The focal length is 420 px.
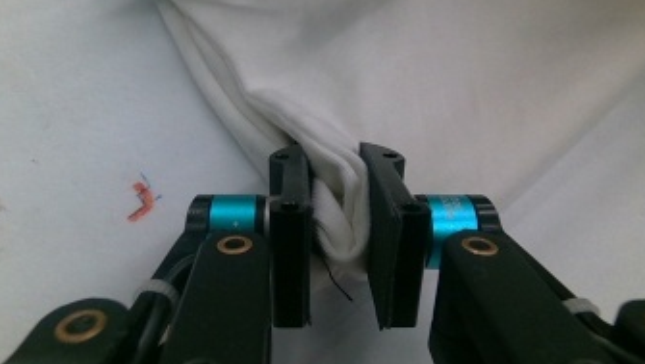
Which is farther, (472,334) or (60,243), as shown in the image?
(60,243)

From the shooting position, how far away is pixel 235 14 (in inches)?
5.19

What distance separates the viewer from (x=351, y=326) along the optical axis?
10.1 cm

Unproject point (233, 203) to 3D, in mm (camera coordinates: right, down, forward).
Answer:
(-17, 4, 78)

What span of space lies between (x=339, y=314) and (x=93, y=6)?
13.4 centimetres

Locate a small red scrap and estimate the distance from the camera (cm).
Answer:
(147, 203), 10.9 cm

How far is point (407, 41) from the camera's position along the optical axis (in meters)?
0.14

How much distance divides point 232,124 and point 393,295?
62 mm

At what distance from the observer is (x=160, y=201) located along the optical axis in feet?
0.36

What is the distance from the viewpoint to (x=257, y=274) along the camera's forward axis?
0.201 ft

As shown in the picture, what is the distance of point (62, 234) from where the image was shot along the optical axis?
0.10 m

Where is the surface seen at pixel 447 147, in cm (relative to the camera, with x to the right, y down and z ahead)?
(3.5, -1.0, 11.9)

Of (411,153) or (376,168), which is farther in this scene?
(411,153)

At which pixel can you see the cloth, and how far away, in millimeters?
(428, 52), 139 millimeters

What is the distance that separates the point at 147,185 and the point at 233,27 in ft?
0.18

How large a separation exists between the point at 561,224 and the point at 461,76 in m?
0.05

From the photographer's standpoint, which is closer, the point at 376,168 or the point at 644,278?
the point at 376,168

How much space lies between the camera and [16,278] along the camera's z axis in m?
0.09

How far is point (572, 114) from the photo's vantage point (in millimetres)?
137
